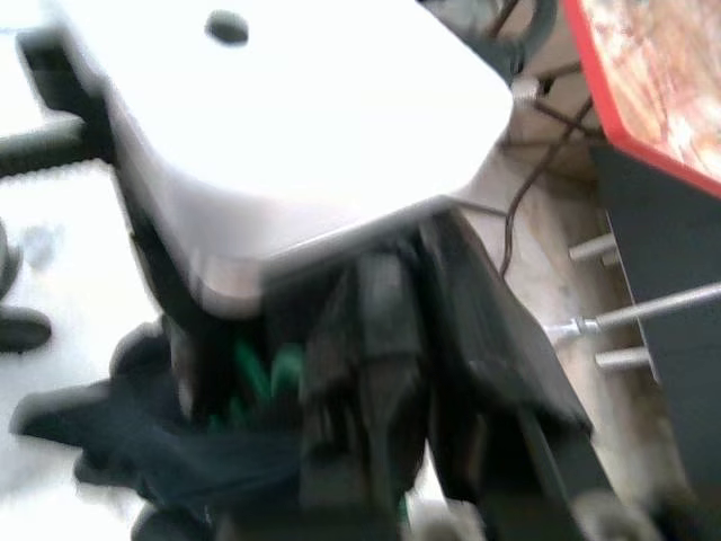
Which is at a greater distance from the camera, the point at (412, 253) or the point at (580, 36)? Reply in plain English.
My answer is the point at (580, 36).
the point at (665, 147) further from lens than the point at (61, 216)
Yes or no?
No.
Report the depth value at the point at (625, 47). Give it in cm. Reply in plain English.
That's 52.7 cm.
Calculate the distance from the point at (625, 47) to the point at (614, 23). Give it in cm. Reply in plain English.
~3.6 cm
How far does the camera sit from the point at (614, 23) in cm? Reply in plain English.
53.7 cm.
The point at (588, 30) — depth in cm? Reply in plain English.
Estimated at 47.9 cm.
